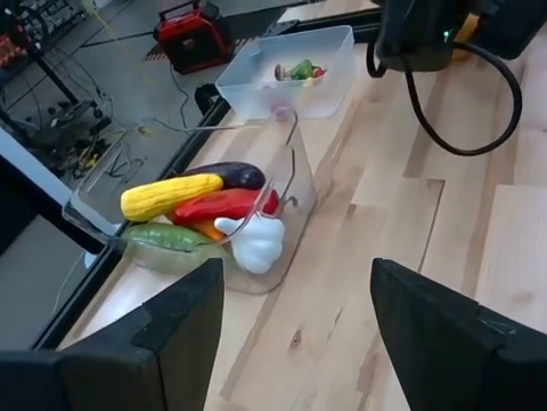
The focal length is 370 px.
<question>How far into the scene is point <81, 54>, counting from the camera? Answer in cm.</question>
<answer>About 440 centimetres from the camera.</answer>
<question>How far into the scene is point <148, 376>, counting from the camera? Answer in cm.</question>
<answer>About 6 centimetres from the camera.</answer>
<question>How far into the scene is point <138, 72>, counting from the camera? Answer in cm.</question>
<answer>About 357 centimetres from the camera.</answer>
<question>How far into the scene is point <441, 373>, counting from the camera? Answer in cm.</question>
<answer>About 7 centimetres from the camera.</answer>
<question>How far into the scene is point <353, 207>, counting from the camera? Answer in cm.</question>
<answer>About 40 centimetres from the camera.</answer>
